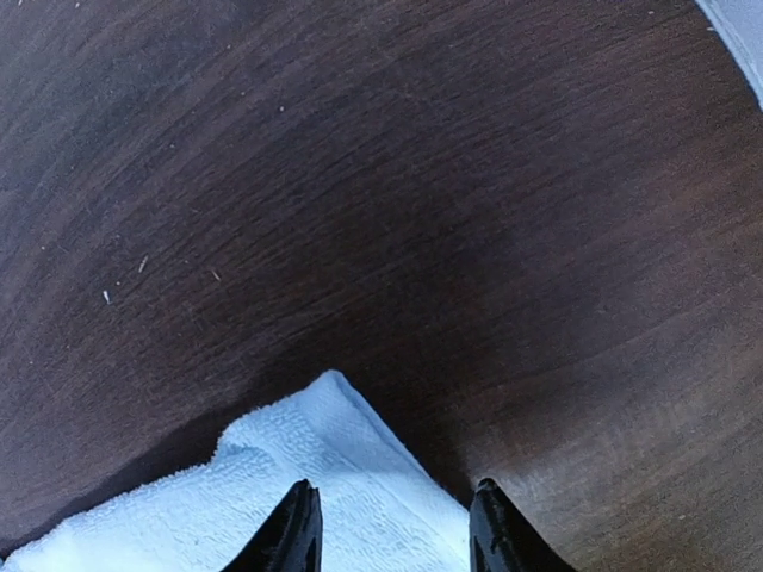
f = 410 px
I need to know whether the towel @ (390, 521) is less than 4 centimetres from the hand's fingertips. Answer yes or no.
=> yes
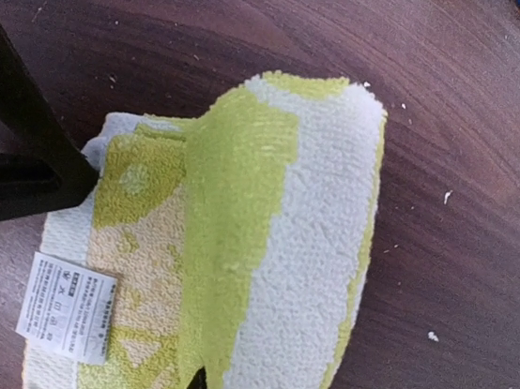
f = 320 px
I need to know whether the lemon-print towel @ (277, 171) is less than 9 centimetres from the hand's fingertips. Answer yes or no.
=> yes
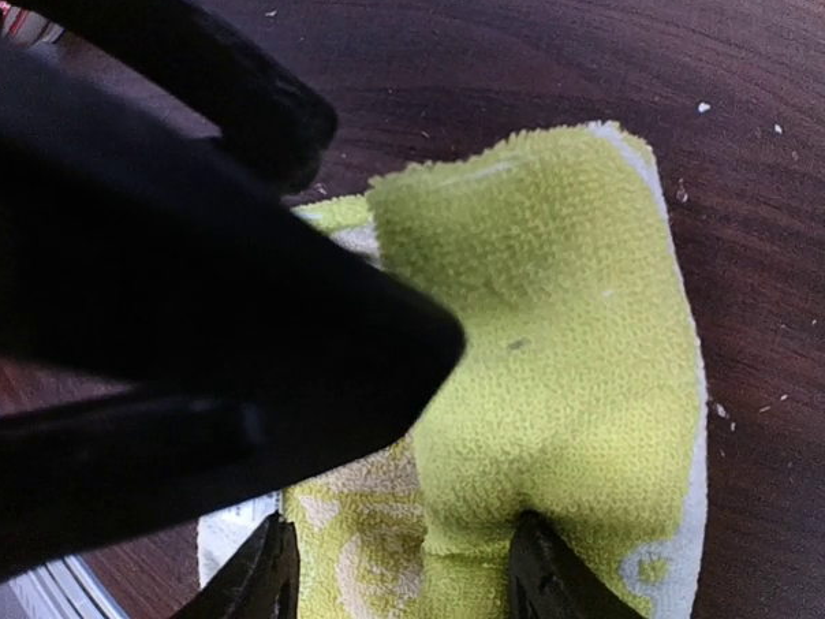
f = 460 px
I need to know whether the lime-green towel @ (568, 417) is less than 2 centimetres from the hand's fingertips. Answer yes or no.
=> no
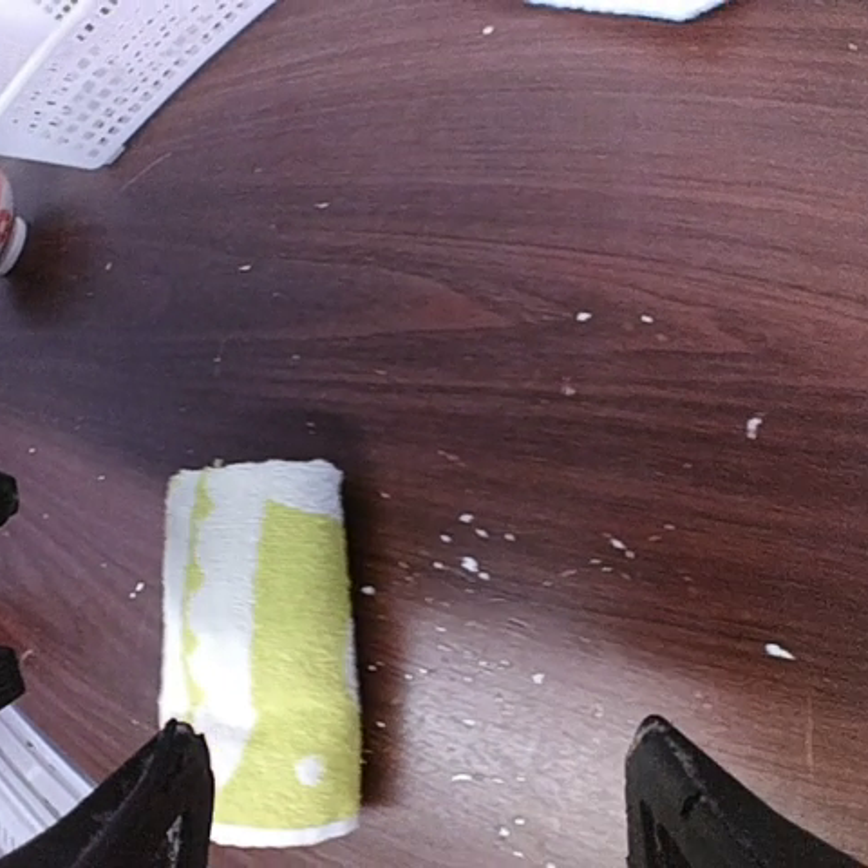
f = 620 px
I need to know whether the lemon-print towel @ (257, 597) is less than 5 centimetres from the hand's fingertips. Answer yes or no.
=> no
